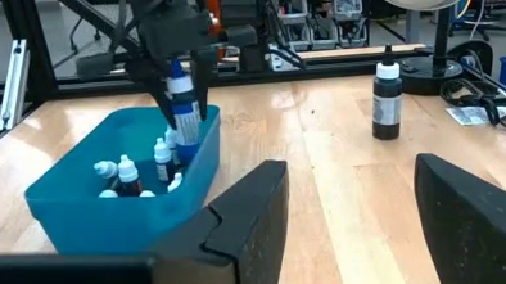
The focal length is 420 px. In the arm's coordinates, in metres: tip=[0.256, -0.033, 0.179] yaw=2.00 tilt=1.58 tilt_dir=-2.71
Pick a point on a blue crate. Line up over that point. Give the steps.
Blue crate: pixel (93, 225)
Where the gripper would land: below the image
Gap right in the image ≈ -0.190 m
Gap up in the image ≈ 0.172 m
Image right, in the arm's axes = (cos(yaw), sin(yaw)) = (cos(2.00), sin(2.00)) = (-0.416, 0.909)
Image up, in the arm's axes = (-sin(yaw), cos(yaw)) = (-0.909, -0.416)
Move = gap right × image right + gap up × image up = -0.190 × (-0.416, 0.909) + 0.172 × (-0.909, -0.416) = (-0.077, -0.244) m
Target = tip + move = (0.256, -0.033) + (-0.077, -0.244) = (0.179, -0.277) m
Length of the move = √((-0.077)² + (-0.244)²) = 0.256 m
Lined up before the move (within 0.02 m)? 0.256 ≥ 0.02, so no
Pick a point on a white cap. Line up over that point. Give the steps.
White cap: pixel (129, 174)
Where the gripper would land: below the image
Gap right in the image ≈ -0.198 m
Gap up in the image ≈ 0.257 m
Image right, in the arm's axes = (cos(yaw), sin(yaw)) = (cos(2.00), sin(2.00)) = (-0.416, 0.909)
Image up, in the arm's axes = (-sin(yaw), cos(yaw)) = (-0.909, -0.416)
Move = gap right × image right + gap up × image up = -0.198 × (-0.416, 0.909) + 0.257 × (-0.909, -0.416) = (-0.151, -0.287) m
Target = tip + move = (0.256, -0.033) + (-0.151, -0.287) = (0.105, -0.320) m
Length of the move = √((-0.151)² + (-0.287)²) = 0.324 m
Lined up before the move (within 0.02 m)? 0.324 ≥ 0.02, so no
